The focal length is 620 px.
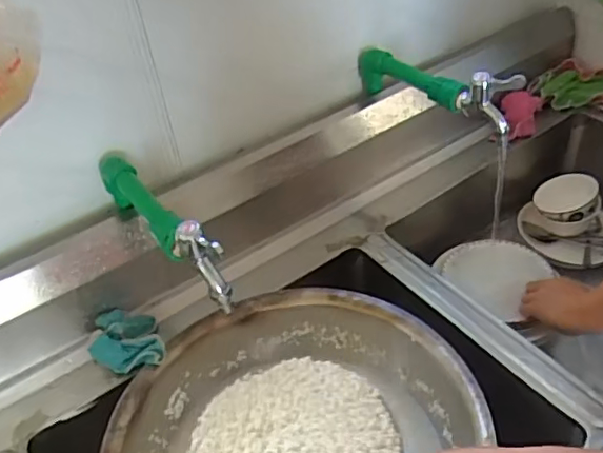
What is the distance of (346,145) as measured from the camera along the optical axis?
36.10 inches

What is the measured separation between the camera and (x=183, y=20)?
0.716 metres

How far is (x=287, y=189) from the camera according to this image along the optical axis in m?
0.893

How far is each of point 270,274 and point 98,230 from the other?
23.6 centimetres

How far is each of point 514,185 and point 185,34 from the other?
71.9 centimetres

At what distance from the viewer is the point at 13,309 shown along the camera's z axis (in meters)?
0.704

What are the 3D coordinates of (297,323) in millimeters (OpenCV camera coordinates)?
(-5, 129, 821)

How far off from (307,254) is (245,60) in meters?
0.278

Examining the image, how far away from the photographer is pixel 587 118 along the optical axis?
1.084 meters

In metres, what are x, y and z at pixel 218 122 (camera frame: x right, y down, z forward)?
(-0.109, -0.136, 0.817)

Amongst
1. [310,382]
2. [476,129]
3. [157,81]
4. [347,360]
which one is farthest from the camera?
[476,129]

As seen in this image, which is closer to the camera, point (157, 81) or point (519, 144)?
point (157, 81)

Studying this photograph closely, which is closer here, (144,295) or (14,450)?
(14,450)

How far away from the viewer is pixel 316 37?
86.7 centimetres

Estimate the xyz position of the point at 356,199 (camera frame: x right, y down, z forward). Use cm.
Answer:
(8.6, -4.2, 96.9)

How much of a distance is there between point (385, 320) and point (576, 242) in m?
0.475

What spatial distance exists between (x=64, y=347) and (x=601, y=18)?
101.5cm

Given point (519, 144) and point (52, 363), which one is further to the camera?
point (519, 144)

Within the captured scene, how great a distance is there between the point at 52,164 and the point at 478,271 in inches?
24.87

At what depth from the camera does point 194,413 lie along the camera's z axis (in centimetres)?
79.3

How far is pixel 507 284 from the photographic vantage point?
3.070ft

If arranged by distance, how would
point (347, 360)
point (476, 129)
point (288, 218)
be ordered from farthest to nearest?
point (476, 129) > point (288, 218) > point (347, 360)

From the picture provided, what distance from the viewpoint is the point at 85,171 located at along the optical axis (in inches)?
29.75
